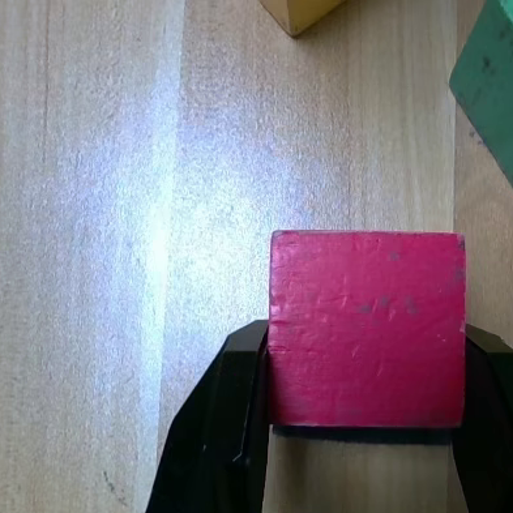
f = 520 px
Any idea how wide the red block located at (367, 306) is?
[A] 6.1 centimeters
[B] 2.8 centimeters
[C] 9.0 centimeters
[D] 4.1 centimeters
[D] 4.1 centimeters

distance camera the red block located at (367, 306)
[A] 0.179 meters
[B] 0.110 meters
[B] 0.110 meters

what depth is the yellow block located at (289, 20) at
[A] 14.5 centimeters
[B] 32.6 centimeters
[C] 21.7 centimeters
[A] 14.5 centimeters

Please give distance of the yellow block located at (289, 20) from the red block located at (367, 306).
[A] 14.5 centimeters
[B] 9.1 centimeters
[B] 9.1 centimeters

